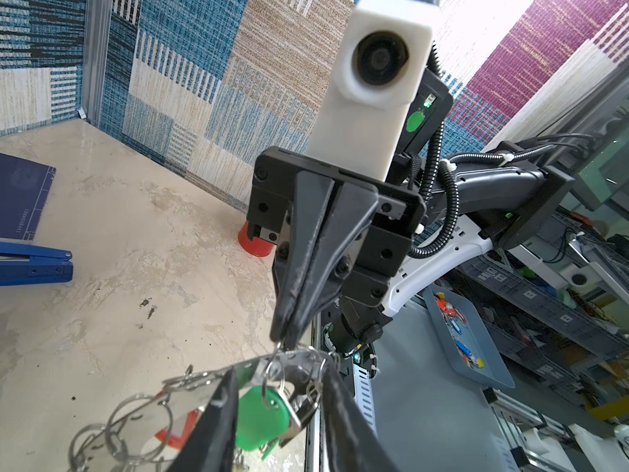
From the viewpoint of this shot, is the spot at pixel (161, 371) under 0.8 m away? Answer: Yes.
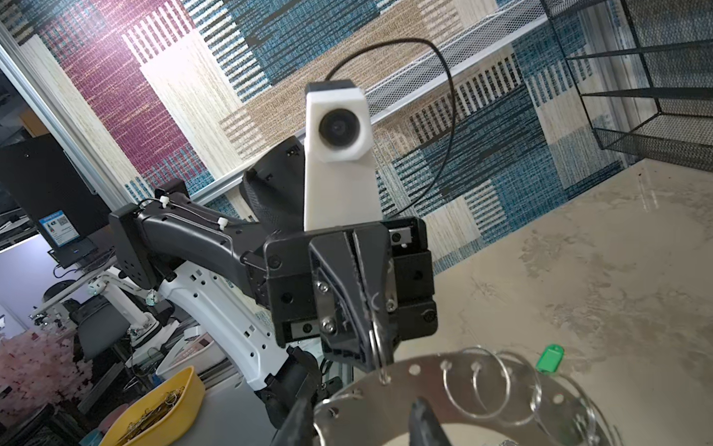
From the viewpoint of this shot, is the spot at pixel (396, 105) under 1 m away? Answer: Yes.
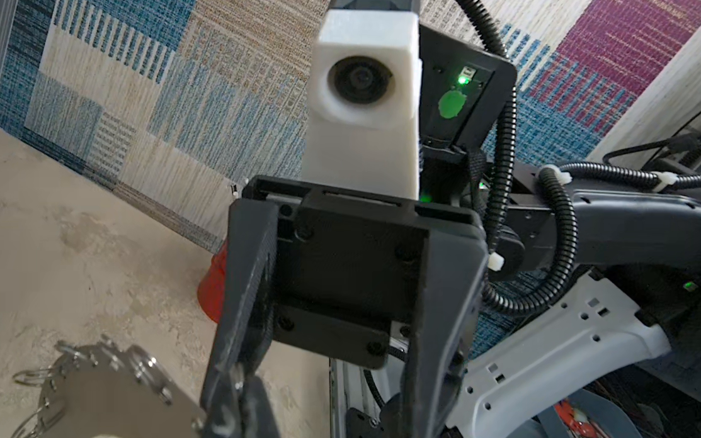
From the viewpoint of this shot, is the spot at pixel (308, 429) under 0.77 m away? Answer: Yes.
